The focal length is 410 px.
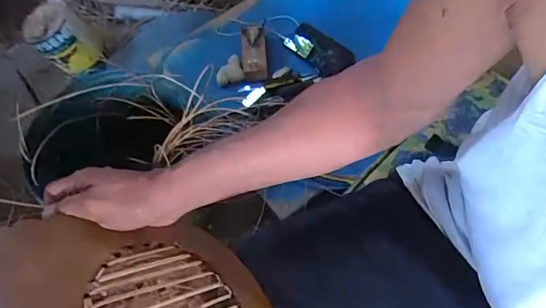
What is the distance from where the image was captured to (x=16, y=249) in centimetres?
34.4

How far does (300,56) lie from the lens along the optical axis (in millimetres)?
961

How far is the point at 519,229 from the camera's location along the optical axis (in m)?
0.273

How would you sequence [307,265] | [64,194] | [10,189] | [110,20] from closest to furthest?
[64,194] < [307,265] < [10,189] < [110,20]

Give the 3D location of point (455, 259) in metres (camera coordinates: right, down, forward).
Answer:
(0.179, 0.104, 0.398)

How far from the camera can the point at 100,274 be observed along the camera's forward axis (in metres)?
0.362

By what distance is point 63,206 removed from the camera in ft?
1.335

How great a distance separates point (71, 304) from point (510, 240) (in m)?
0.335

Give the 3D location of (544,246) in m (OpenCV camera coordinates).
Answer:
(0.173, 0.058, 0.254)

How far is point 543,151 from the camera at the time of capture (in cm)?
21.5

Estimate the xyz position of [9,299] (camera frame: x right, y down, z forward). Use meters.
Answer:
(-0.192, 0.106, 0.316)

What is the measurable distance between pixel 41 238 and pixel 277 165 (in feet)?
0.699

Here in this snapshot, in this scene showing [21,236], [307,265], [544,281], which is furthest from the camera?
[307,265]

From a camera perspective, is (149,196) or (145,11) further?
(145,11)

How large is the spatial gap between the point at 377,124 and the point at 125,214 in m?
0.242

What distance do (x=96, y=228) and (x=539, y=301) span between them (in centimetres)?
37.1

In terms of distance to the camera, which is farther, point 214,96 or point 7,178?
point 7,178

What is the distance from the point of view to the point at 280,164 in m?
0.401

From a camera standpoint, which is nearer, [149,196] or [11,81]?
[149,196]

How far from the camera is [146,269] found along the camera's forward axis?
0.388 meters

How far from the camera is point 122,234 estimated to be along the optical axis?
0.405 metres

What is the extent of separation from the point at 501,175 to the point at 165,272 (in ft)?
0.986

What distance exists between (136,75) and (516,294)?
0.734 m
